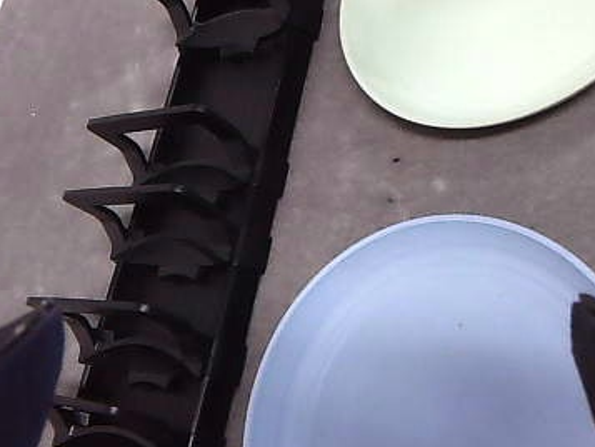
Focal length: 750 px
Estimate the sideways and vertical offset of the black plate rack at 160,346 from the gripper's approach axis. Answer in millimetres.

Left: 90 mm, down: 172 mm

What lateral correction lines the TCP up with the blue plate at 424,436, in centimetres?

Right: 4.8 cm

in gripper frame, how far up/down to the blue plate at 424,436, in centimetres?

Down: 16.6 cm

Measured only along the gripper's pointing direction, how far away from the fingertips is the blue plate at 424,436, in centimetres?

About 17.1 cm

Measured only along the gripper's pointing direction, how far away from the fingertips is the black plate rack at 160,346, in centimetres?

About 25.4 cm

